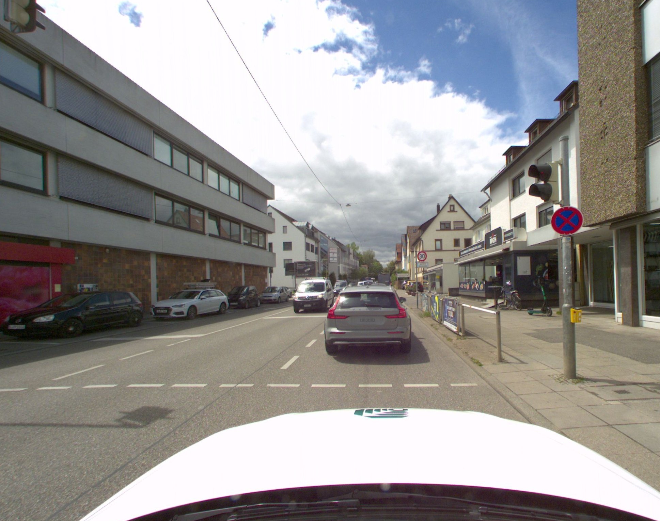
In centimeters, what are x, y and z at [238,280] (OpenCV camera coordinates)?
(-767, 183, 3000)

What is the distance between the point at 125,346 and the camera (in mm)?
9688

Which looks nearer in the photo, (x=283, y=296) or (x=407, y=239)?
(x=283, y=296)

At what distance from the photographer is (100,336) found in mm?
12069

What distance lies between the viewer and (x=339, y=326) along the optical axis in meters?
6.38

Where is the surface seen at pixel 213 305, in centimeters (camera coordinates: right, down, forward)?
(-606, 242, 1853)

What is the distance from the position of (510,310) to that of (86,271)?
63.6 feet

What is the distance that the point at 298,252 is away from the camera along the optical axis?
63237mm

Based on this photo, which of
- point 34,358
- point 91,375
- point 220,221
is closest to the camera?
point 91,375

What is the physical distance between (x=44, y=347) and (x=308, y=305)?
1025 centimetres

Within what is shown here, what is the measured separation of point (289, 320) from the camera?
14059 mm

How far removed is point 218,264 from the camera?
2727cm

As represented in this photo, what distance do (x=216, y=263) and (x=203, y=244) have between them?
2.61 metres

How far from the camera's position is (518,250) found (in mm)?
14462

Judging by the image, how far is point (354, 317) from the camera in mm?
6288

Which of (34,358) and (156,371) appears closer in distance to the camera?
(156,371)

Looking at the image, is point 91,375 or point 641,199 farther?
point 641,199

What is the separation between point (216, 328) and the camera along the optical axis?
42.2ft

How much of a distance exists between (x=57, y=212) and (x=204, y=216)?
1095 centimetres

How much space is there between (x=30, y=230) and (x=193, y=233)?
34.3ft

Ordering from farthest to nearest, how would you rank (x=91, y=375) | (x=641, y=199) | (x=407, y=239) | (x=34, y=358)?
(x=407, y=239) → (x=34, y=358) → (x=641, y=199) → (x=91, y=375)

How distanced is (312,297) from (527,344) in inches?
488

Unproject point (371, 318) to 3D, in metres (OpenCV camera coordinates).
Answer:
(0.82, 1.11, 6.24)
